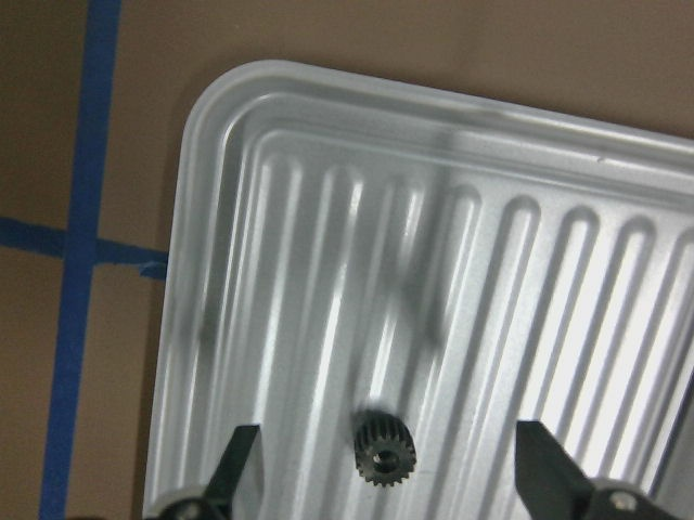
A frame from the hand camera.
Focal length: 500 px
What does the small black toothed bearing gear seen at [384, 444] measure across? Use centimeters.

2.1

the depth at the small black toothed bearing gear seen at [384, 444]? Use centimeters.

17.3

